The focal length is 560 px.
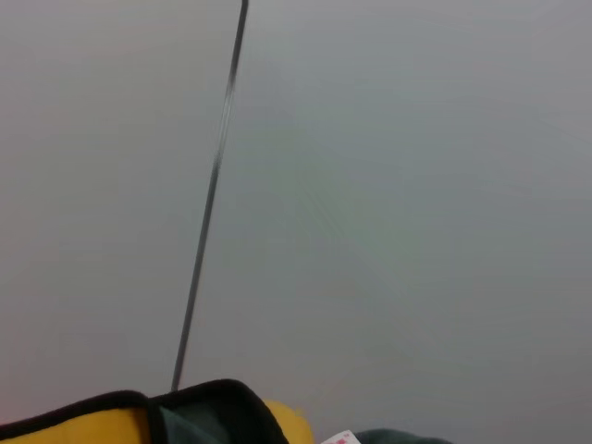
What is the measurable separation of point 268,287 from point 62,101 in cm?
19.2

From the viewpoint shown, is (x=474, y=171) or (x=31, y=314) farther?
(x=474, y=171)

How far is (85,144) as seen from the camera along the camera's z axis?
1.271 ft

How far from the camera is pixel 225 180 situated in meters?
0.409

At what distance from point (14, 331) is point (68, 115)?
14.9 centimetres

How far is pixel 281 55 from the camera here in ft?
1.399

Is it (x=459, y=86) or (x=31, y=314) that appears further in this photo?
(x=459, y=86)

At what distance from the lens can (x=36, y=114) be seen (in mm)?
381

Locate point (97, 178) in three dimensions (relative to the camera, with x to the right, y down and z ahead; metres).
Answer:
(-0.131, -0.032, 0.387)

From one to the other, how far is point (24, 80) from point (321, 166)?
8.49 inches

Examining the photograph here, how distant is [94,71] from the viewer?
394 millimetres

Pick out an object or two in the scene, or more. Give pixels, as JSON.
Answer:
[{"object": "towel", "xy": [92, 421]}]

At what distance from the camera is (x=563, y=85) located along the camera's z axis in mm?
499

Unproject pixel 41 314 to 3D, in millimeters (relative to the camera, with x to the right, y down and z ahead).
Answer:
(-164, 59, 376)

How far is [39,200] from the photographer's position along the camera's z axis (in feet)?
1.242

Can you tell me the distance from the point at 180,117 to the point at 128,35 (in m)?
0.068

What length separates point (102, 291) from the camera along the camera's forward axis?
0.382m
